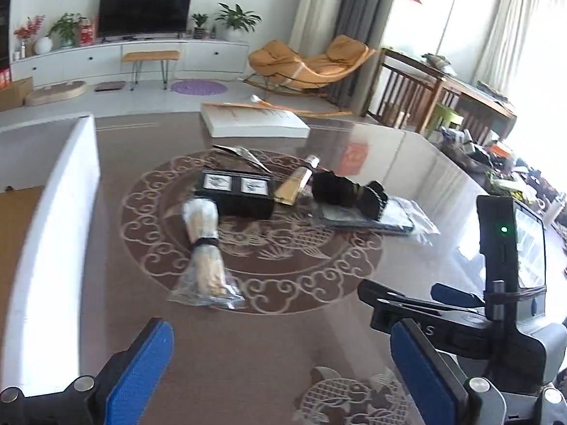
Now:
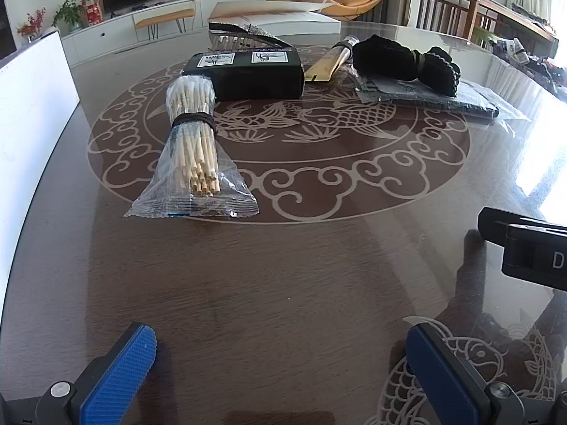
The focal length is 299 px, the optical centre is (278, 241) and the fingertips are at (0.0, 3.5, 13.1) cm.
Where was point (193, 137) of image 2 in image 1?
[211, 258]
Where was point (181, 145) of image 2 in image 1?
[204, 263]
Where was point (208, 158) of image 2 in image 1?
[220, 275]
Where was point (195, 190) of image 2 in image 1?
[213, 293]
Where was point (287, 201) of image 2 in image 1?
[259, 301]
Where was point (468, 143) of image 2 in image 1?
[379, 259]
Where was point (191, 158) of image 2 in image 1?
[211, 274]
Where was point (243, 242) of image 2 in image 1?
[234, 323]
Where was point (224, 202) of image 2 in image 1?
[227, 300]
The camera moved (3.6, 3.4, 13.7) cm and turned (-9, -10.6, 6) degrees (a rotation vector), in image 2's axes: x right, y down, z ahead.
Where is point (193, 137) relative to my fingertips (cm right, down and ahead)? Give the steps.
Match in image 1: (211, 258)
Lens distortion: too large to triangulate
Estimated depth ≈ 15.9 cm
Right of the camera ≈ -4.9 cm
Down from the camera ≈ -5.9 cm
From the fingertips = (right, down, depth) - fingertips = (-4.9, -5.9, 15.9) - (0.0, 3.5, 13.1) = (-4.9, -9.4, 2.8) cm
Would closing now pinch that exact spot? no
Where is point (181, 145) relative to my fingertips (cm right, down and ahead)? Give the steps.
Match in image 1: (204, 263)
Lens distortion: too large to triangulate
Estimated depth ≈ 15.5 cm
Right of the camera ≈ -5.4 cm
Down from the camera ≈ -5.4 cm
From the fingertips = (right, down, depth) - fingertips = (-5.4, -5.4, 15.5) - (0.0, 3.5, 13.1) = (-5.4, -8.9, 2.4) cm
Would closing now pinch that exact spot? no
